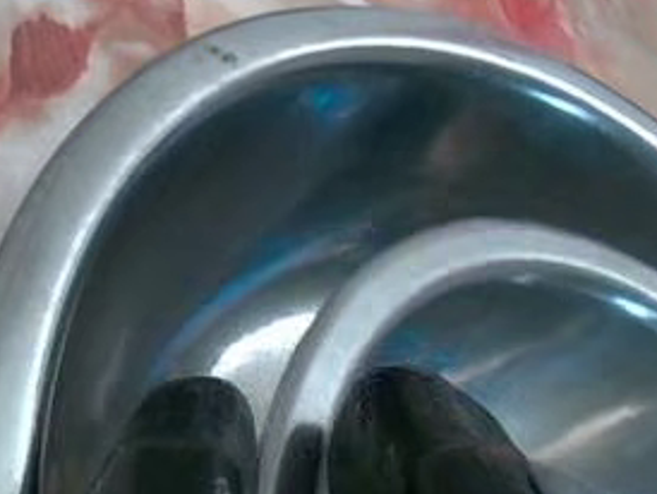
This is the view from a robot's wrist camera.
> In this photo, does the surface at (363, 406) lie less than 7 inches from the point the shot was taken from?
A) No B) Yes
B) Yes
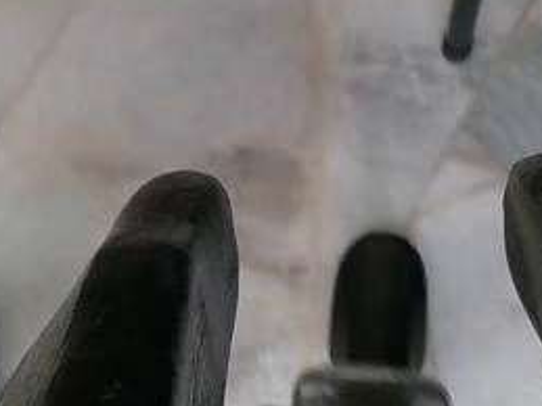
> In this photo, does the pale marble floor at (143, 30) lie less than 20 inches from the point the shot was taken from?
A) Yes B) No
B) No
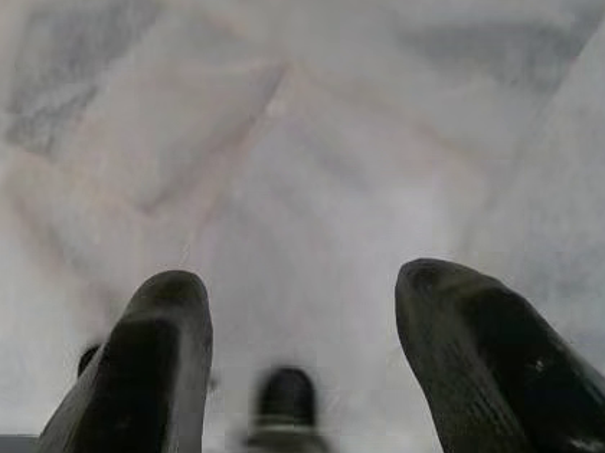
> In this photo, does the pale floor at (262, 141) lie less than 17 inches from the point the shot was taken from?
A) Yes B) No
B) No
